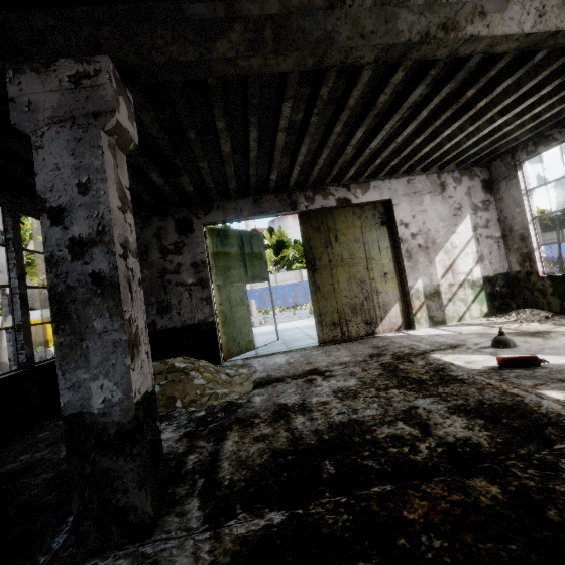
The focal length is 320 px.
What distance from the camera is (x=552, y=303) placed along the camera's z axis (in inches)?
334

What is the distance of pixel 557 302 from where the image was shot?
8337mm

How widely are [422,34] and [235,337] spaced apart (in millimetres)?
8145

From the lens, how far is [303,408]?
476 cm

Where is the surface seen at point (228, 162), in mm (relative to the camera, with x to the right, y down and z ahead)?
(-1116, -2492, 6598)

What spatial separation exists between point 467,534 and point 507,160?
9975 mm

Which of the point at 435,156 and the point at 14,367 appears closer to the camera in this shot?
the point at 14,367

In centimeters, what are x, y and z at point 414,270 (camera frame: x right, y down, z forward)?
(384, -35, 939)

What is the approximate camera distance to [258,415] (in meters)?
4.76

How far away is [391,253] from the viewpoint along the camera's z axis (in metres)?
9.65

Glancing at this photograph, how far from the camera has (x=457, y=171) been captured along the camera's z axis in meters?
9.64

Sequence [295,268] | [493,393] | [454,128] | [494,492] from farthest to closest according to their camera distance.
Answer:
1. [295,268]
2. [454,128]
3. [493,393]
4. [494,492]

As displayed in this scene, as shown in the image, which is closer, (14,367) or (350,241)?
(14,367)

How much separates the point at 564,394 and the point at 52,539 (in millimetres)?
5384

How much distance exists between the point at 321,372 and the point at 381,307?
3920 millimetres

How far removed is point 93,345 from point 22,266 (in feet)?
17.1

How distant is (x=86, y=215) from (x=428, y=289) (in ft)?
29.5

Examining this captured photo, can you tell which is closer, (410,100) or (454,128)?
(410,100)

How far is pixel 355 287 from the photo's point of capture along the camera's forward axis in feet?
31.2

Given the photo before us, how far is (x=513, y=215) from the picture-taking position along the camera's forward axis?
9.17m

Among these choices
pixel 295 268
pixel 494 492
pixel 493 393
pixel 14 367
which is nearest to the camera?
pixel 494 492

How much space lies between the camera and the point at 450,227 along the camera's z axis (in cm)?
955

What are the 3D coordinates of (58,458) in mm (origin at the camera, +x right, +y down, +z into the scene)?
(-2960, 2315, 4364)
